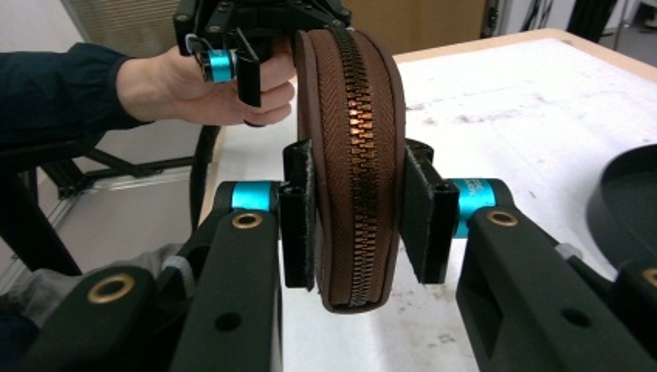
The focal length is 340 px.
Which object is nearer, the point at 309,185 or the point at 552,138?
the point at 309,185

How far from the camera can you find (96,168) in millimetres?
1687

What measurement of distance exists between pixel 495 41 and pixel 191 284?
2.025 feet

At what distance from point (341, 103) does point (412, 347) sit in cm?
16.2

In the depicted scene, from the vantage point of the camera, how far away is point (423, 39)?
1765 millimetres

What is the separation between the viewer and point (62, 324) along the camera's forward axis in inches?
1.89

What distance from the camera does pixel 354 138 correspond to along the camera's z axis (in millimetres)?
97

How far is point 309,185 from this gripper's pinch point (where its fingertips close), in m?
0.03

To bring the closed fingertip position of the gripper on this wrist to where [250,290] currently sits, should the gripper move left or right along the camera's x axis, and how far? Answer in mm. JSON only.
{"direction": "left", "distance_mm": 22}

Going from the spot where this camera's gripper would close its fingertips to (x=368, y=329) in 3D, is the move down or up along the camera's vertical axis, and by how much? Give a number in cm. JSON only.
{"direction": "down", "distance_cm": 8.3}

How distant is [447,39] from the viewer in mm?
1783

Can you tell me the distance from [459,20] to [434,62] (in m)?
1.49

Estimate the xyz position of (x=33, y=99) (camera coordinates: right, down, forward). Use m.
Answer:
(-0.276, -0.080, 0.313)

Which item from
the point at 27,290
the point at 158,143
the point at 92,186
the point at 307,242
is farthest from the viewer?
the point at 158,143

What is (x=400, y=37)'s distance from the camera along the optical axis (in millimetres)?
1745

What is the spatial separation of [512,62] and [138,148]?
6.198ft

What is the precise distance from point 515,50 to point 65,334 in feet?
1.97

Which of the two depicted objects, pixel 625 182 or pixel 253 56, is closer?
pixel 253 56

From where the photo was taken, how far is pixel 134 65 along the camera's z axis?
307 mm

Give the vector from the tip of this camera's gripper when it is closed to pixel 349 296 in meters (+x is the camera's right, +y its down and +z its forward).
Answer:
(-0.002, 0.031, 0.002)

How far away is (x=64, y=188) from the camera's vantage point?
5.274ft

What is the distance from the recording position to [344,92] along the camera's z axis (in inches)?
3.85

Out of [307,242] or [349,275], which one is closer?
[307,242]

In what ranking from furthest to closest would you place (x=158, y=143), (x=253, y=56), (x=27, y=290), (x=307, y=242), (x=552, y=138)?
(x=158, y=143), (x=27, y=290), (x=552, y=138), (x=253, y=56), (x=307, y=242)

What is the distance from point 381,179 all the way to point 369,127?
1.5 cm

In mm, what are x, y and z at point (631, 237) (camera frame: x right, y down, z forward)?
(184, 32, 202)

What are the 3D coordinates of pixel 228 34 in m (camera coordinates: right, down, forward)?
(-0.060, -0.091, 0.203)
